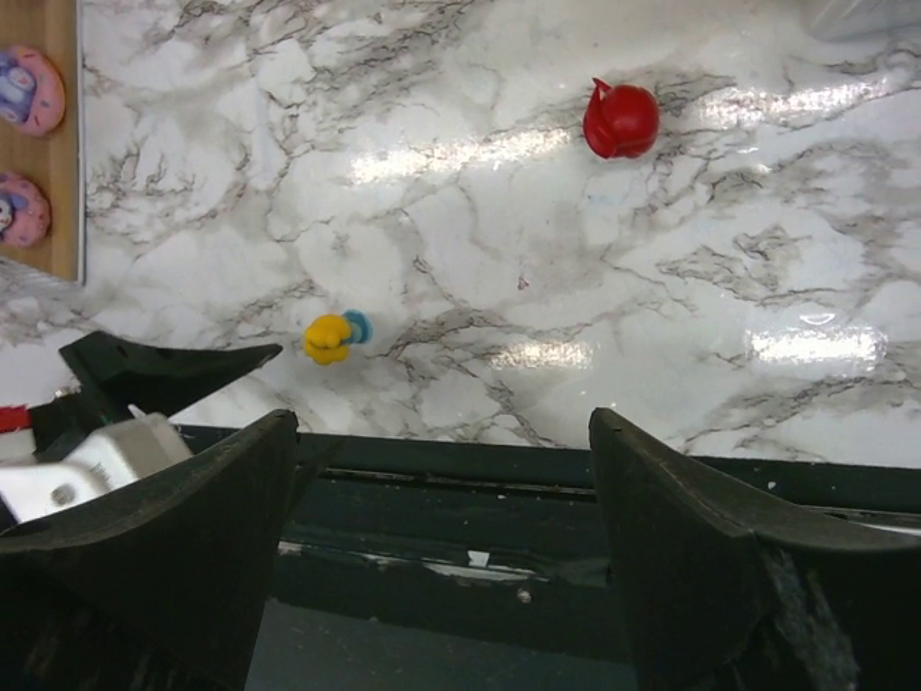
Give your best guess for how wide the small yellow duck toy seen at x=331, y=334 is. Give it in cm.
Approximately 2.8 cm
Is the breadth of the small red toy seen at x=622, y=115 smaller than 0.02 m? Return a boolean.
False
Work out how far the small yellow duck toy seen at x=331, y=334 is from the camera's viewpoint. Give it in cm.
Approximately 35.5 cm
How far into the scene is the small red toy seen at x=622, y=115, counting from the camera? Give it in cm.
Approximately 26.6 cm
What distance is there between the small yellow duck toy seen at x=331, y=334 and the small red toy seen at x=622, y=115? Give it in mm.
Approximately 208 mm
